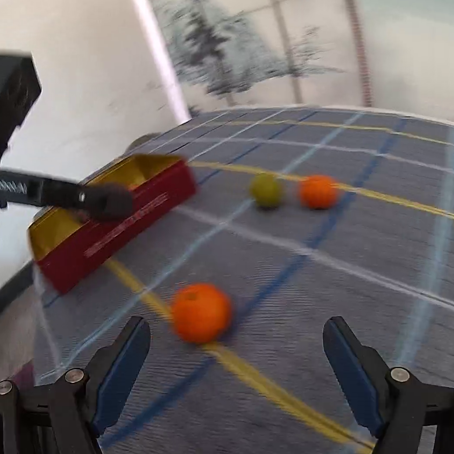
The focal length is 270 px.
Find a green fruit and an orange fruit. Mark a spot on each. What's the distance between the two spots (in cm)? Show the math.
Green fruit: pixel (265, 187), depth ≈ 26.2 cm
Orange fruit: pixel (199, 306), depth ≈ 16.6 cm
Gap across the image ≈ 10.9 cm
Depth gap = 26.2 − 16.6 = 9.6 cm
Distance = √(gap across the image² + depth gap²) = √(10.9² + 9.6²) = 14.5 cm
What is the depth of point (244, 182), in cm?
34.4
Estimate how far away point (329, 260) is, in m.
0.205
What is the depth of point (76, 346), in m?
0.199
